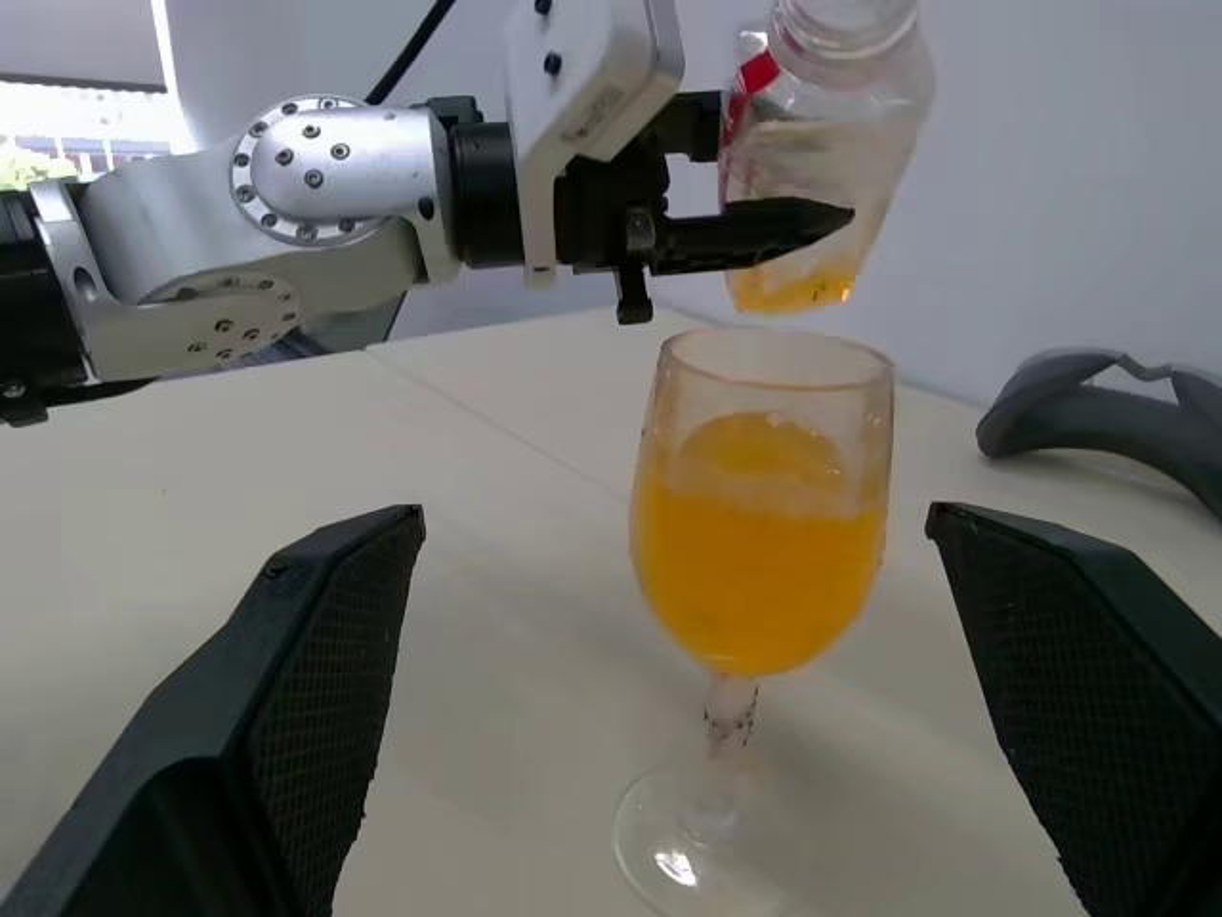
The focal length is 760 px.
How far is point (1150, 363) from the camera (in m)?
0.596
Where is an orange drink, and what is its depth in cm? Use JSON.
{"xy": [762, 554], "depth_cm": 17.7}
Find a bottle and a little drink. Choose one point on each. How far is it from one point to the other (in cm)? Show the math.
Bottle: at (831, 134), depth ~ 22.6 cm
Little drink: at (793, 291), depth ~ 28.4 cm
Difference across the image ~ 3.5 cm
Depth difference = 28.4 - 22.6 = 5.8 cm
Distance = sqrt(difference across the image**2 + depth difference**2) = sqrt(3.5**2 + 5.8**2) = 6.8 cm
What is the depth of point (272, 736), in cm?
6.0
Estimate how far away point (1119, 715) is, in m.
0.066
